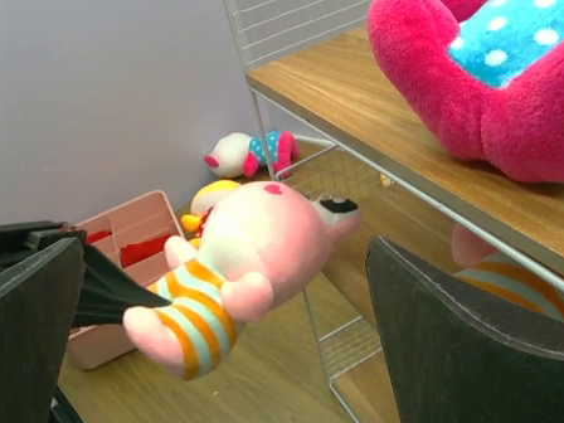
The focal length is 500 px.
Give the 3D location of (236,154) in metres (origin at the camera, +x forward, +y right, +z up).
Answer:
(1.044, -0.099, 0.122)

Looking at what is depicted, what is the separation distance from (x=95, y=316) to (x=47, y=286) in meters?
0.21

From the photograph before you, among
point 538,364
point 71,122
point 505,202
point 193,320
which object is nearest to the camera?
point 538,364

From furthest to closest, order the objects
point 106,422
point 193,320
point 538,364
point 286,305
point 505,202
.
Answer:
point 286,305 > point 106,422 > point 193,320 > point 505,202 > point 538,364

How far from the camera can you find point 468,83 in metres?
0.20

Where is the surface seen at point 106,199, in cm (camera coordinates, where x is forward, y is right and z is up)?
(97.2, -35.5, 2.4)

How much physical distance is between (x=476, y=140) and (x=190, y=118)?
0.92 metres

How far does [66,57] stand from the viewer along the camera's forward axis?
838 millimetres

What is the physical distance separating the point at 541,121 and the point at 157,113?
915 mm

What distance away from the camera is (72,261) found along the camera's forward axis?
0.448ft

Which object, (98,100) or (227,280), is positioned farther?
(98,100)

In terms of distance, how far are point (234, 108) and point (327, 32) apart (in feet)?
2.48

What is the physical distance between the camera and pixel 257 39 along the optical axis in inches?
15.13

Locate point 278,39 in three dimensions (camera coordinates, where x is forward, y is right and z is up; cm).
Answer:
(39.2, -0.3, 13.9)

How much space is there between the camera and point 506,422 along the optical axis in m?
0.07

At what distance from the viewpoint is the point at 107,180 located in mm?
963

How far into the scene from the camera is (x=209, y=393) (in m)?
0.66

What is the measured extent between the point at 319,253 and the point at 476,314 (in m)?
0.26

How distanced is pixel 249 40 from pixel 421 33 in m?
0.20

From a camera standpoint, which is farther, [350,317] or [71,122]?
[71,122]

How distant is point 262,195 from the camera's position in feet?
1.17

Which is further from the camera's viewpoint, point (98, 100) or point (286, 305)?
point (98, 100)

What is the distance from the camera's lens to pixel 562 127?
169 mm
